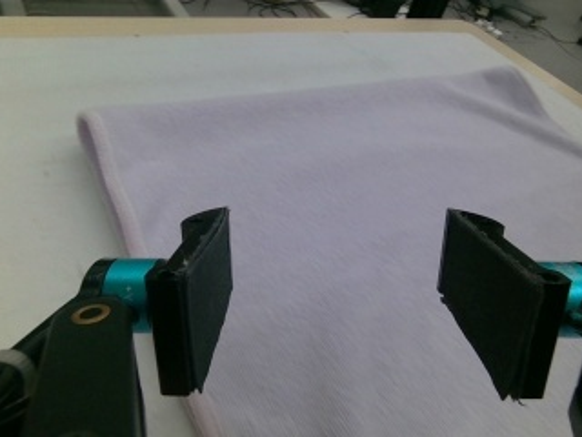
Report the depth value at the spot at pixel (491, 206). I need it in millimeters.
252 mm.
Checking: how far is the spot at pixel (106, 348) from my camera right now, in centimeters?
5.9 cm.
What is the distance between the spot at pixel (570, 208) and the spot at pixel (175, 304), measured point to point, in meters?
0.297 m.
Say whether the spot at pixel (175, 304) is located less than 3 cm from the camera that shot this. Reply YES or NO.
NO.
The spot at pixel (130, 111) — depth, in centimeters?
23.5 cm.
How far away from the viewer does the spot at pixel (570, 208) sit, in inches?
10.7 in.
